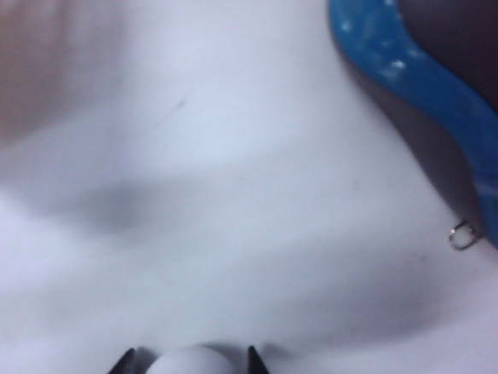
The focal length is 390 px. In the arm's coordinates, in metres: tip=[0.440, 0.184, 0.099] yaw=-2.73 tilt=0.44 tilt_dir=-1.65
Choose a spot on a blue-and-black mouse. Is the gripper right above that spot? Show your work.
Blue-and-black mouse: pixel (423, 55)
Going straight down, the gripper lands at: (194, 353)
Offset right in the image ≈ 0.039 m
Offset up in the image ≈ 0.068 m
Image right, in the arm's axes = (cos(yaw), sin(yaw)) = (cos(-2.73), sin(-2.73)) = (-0.916, -0.400)
Image up, in the arm's axes = (-sin(yaw), cos(yaw)) = (0.400, -0.916)
Move = offset right × image right + offset up × image up = 0.039 × (-0.916, -0.400) + 0.068 × (0.400, -0.916) = (-0.009, -0.078) m
Target = tip + move = (0.440, 0.184) + (-0.009, -0.078) = (0.431, 0.106) m
Distance to move = √((-0.009)² + (-0.078)²) = 0.079 m
Lined up (within 0.02 m)? 0.079 ≥ 0.02, so no
